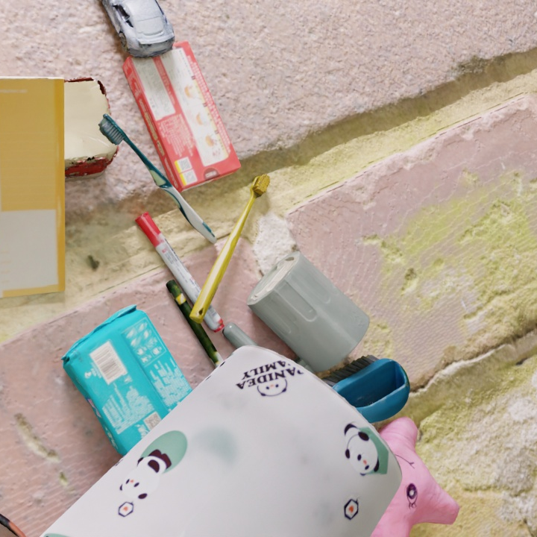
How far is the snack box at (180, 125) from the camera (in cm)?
73.7
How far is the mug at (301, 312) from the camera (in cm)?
72.1
